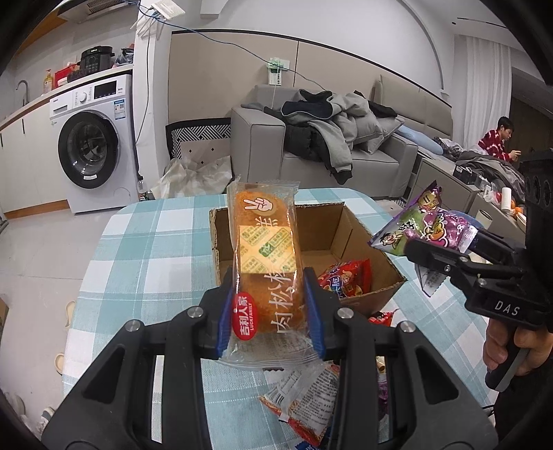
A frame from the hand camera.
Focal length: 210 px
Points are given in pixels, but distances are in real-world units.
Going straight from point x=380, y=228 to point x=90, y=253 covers 63 inches.
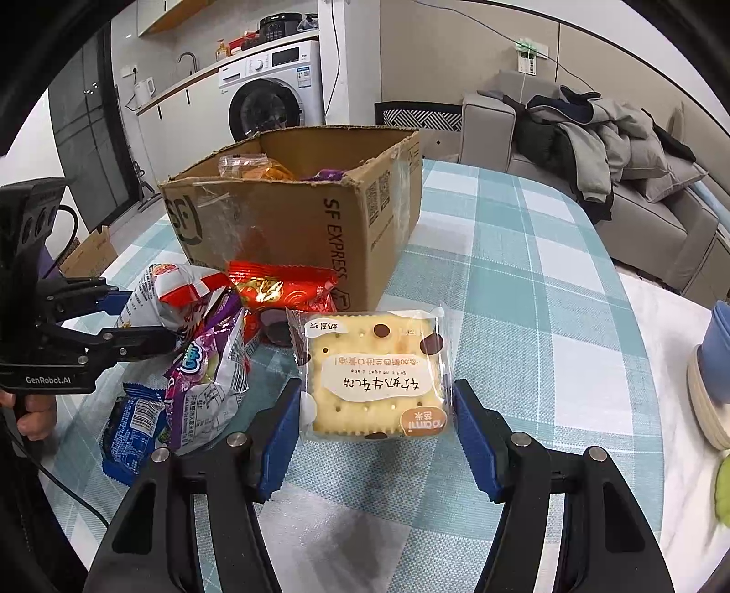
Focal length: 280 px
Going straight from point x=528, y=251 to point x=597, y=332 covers 5 inches.
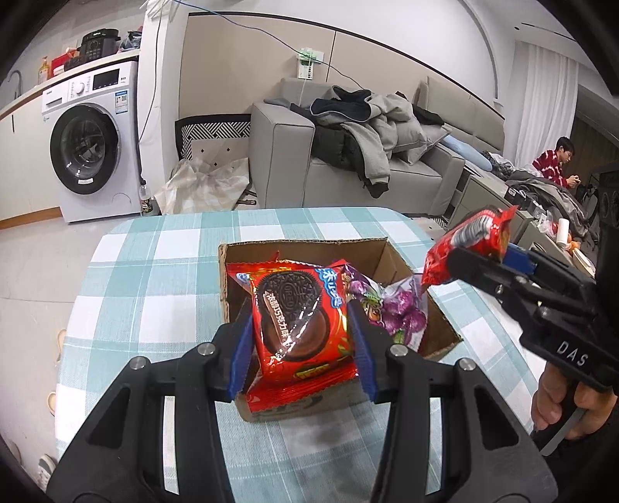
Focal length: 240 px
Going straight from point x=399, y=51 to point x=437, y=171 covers 54 inches.
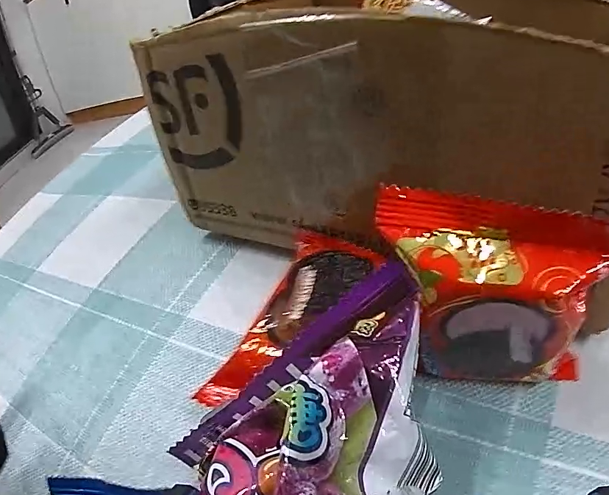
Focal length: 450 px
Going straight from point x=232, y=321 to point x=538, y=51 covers 7 inches.
